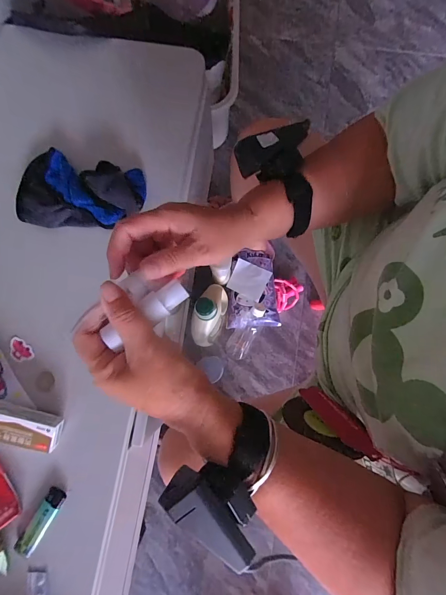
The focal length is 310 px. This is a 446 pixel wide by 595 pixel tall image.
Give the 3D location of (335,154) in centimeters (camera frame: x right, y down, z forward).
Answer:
(11.0, -14.0, 29.9)

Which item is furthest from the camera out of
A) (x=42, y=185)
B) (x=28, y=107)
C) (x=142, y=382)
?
(x=28, y=107)

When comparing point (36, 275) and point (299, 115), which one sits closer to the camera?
point (36, 275)

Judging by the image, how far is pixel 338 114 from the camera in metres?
0.852

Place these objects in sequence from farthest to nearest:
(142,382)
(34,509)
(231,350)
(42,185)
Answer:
(231,350) > (42,185) > (34,509) > (142,382)

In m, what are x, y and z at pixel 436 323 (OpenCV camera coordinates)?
(0.152, 0.019, 0.218)

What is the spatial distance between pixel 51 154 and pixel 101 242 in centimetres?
14.0

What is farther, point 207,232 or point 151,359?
point 207,232

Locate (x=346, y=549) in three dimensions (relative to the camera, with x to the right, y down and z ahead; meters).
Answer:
(0.083, 0.170, 0.206)

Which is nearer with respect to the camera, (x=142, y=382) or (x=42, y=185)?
(x=142, y=382)

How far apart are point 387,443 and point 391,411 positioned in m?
0.042

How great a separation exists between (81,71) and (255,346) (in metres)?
0.642

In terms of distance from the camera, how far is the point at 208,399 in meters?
0.223

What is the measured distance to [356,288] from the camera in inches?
12.81

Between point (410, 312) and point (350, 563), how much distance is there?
0.584ft

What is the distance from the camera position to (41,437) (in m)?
0.356

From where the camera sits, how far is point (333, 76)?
84.7cm

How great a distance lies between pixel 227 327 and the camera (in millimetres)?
757

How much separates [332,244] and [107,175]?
31.4 cm

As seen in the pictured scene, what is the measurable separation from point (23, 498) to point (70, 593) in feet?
0.392

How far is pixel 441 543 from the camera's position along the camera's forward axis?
18.5cm

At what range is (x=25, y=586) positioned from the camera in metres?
0.346

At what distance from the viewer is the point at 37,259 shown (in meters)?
0.469
